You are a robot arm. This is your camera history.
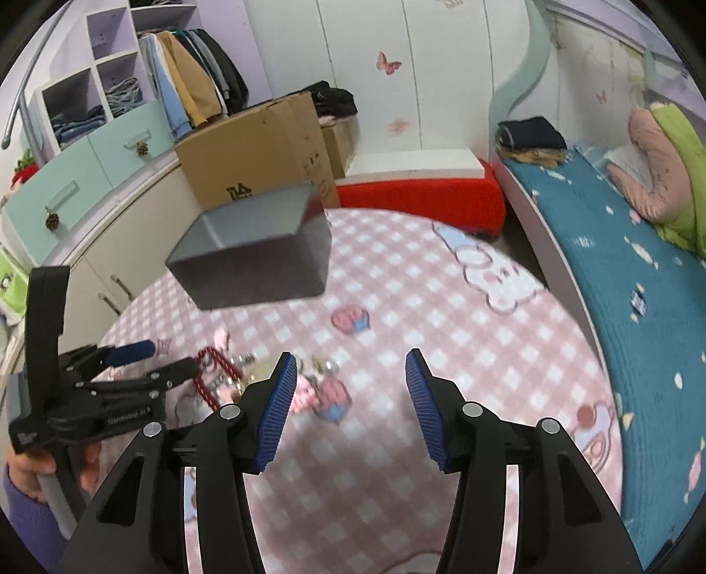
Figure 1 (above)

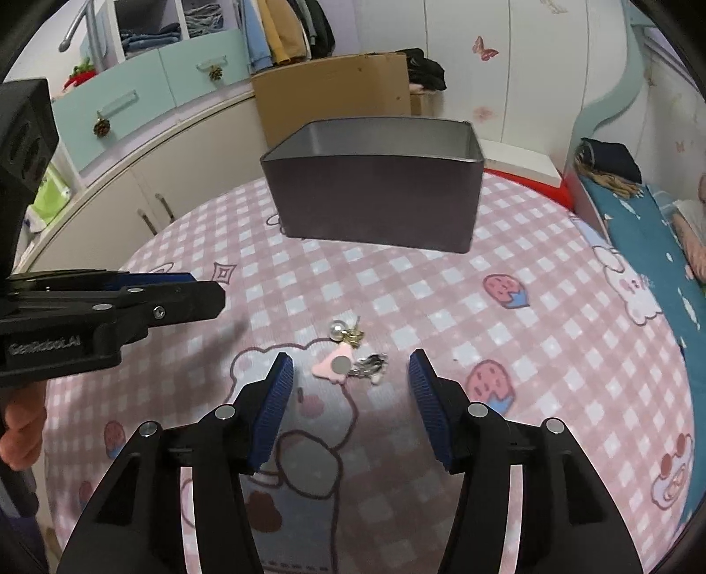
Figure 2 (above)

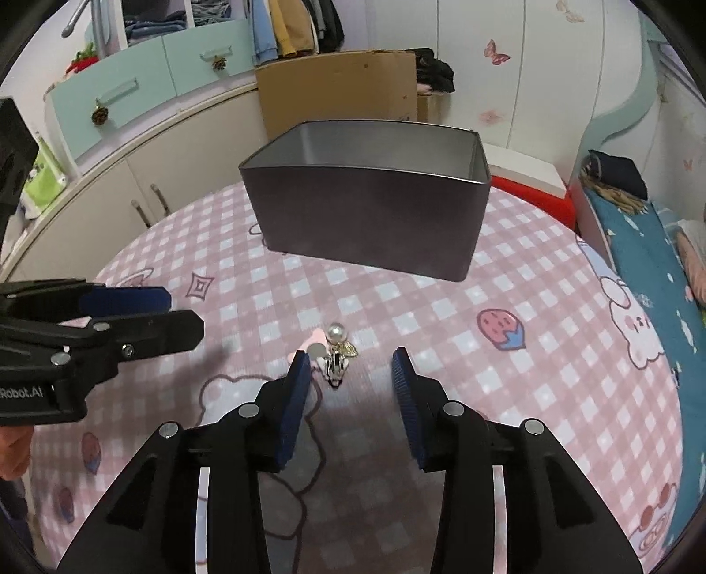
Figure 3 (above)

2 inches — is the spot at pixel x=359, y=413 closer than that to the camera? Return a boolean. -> false
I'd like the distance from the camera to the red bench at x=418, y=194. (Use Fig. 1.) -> 44.5 inches.
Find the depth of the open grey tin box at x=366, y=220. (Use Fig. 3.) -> About 5.8 inches from the camera.
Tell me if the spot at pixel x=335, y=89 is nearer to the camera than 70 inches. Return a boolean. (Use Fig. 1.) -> true
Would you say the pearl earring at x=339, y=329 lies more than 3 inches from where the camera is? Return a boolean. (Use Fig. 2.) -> true
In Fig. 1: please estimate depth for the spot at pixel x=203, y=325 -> 9.6 inches, roughly.
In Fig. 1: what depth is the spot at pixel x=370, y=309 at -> It's roughly 8.5 inches from the lens.
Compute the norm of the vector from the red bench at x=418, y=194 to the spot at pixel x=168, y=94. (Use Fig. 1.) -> Just about 45.8 inches.
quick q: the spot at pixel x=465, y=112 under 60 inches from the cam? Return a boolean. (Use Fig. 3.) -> true
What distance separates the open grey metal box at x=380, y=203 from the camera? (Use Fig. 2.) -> Around 6.4 inches.
